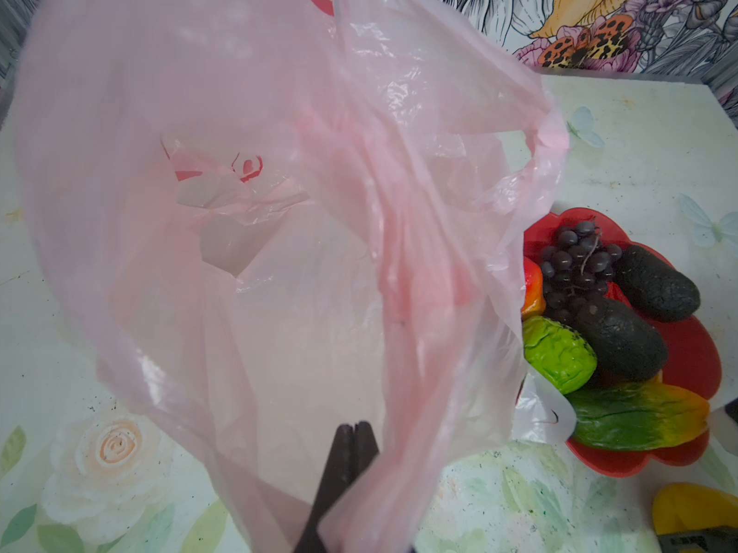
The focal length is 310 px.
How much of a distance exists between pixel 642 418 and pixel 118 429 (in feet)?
1.474

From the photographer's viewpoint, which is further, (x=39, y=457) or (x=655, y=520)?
(x=655, y=520)

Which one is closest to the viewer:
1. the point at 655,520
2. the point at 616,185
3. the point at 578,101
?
the point at 655,520

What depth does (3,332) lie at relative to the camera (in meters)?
0.275

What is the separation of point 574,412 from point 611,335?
0.070m

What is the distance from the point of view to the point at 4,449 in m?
0.249

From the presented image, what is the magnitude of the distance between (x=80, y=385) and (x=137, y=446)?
7.5 cm

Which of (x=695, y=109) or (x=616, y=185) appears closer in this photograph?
(x=616, y=185)

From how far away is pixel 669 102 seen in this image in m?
0.567

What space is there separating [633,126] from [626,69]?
0.549ft

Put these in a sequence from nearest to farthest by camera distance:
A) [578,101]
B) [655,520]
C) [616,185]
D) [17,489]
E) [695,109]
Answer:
[17,489]
[655,520]
[616,185]
[578,101]
[695,109]

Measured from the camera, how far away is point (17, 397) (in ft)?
0.857

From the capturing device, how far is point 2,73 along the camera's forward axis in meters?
0.403

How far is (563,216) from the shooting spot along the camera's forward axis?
37.0 centimetres

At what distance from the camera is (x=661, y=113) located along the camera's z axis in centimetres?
55.2

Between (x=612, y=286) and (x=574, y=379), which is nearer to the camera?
(x=574, y=379)

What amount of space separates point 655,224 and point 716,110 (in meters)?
0.324

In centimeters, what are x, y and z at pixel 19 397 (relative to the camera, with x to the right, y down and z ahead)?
(-30.6, 10.0, 26.1)

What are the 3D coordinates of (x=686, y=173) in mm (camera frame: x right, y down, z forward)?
(497, -152, 508)

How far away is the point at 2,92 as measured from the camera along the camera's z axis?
402mm

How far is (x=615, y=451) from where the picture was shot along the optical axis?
0.947ft

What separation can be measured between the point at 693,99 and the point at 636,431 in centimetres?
63.2

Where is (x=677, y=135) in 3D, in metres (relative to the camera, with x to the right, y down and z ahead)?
(0.515, -0.222, 0.538)
